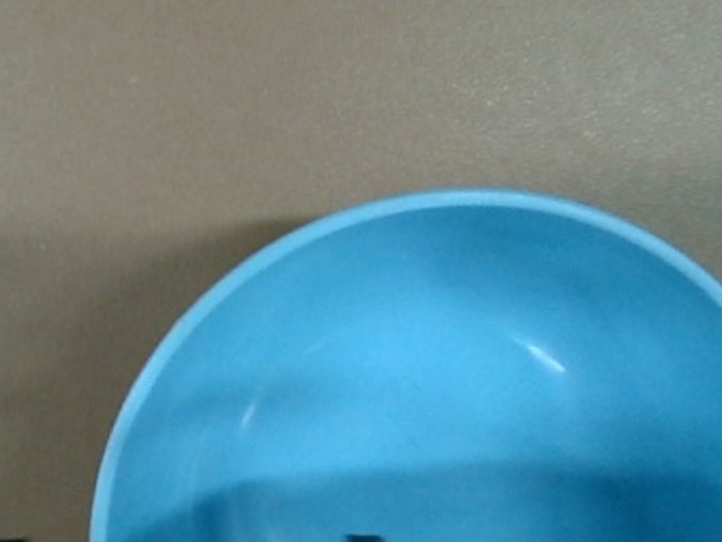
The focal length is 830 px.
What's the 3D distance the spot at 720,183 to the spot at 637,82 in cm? 3.2 cm
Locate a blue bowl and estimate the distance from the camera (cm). 459,478, 20.4 cm
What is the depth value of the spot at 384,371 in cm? 19.8 cm
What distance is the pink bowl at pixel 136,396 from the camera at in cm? This photo doesn't show any pink bowl.
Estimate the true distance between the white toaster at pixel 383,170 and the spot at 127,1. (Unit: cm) I can't tell, because I don't see any white toaster.
